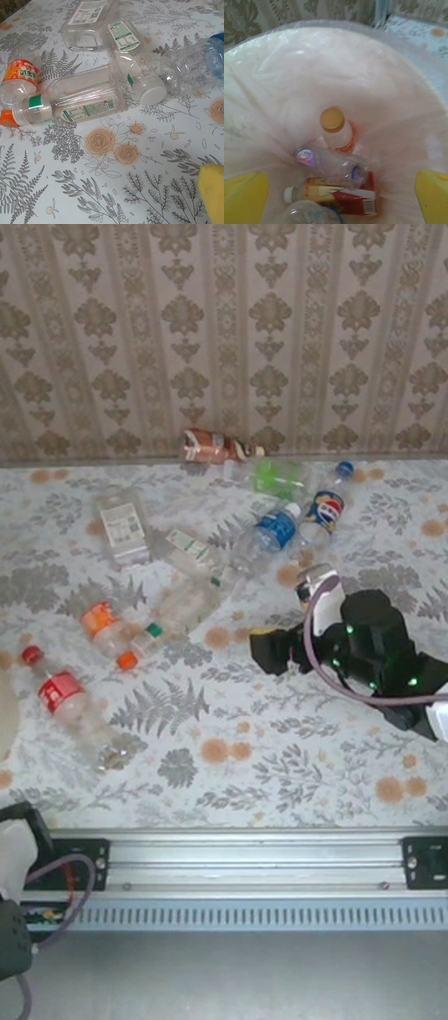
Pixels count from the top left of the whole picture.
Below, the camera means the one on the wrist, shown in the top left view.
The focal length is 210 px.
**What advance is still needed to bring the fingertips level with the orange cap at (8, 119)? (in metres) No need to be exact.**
0.20 metres

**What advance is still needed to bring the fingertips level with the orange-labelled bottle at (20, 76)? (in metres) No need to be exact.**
0.26 metres

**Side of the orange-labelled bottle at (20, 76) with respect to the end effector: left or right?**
Left

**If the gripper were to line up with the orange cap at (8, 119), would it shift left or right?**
Left

